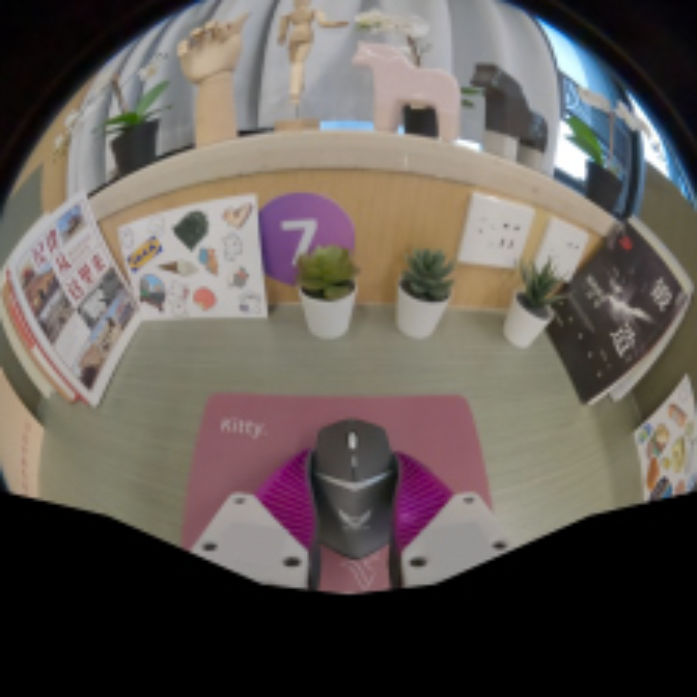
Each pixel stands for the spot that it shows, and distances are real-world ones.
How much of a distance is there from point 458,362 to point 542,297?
0.463 feet

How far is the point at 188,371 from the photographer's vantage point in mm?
269

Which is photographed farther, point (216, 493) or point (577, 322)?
point (577, 322)

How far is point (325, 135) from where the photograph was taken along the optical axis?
0.635ft

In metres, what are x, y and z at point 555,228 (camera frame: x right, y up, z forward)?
(0.263, 0.152, 0.244)

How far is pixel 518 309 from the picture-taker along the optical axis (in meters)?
0.281

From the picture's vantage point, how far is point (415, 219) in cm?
26.2

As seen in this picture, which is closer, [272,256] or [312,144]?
[312,144]

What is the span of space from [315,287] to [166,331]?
223 mm

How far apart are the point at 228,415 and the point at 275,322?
0.436ft

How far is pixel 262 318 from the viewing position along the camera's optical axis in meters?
0.328

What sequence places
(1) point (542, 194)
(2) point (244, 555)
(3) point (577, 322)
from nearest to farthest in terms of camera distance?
(2) point (244, 555) → (1) point (542, 194) → (3) point (577, 322)

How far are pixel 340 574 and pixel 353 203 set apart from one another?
33.0 cm

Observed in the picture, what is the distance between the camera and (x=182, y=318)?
0.327m

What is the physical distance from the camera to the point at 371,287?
0.329 metres

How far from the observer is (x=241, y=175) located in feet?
0.719

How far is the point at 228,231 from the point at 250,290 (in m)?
0.077

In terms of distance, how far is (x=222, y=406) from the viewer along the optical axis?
0.241 metres

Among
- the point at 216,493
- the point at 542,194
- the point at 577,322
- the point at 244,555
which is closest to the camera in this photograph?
the point at 244,555

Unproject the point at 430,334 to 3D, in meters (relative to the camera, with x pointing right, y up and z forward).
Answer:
(0.098, 0.016, 0.317)

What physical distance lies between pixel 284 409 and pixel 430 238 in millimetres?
237

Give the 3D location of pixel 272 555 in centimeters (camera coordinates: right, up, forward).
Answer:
(-2.4, -6.4, 6.3)

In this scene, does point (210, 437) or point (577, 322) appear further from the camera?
point (577, 322)
